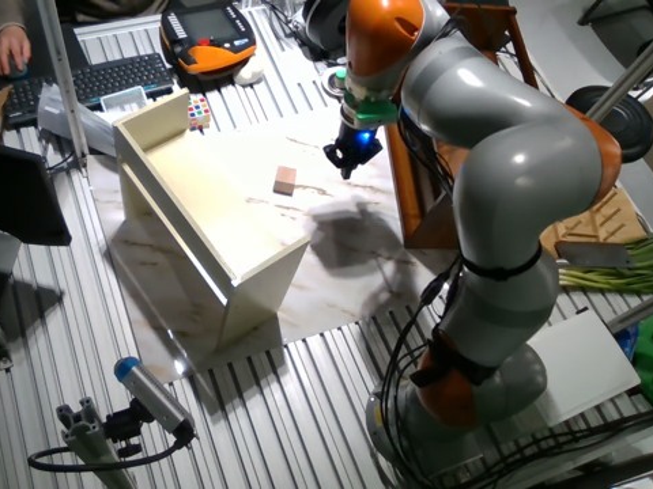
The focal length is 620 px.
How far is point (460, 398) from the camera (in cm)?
94.7
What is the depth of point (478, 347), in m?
0.91
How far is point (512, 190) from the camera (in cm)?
74.5
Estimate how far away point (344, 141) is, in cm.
124.9
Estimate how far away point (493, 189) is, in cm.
75.3
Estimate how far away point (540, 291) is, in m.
0.85
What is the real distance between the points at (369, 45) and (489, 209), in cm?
39.5
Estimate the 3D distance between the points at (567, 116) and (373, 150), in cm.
51.6
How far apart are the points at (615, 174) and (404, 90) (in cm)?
31.2
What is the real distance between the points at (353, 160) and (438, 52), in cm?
43.3
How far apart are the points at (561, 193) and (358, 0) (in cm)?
46.9
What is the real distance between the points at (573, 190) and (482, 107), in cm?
17.7
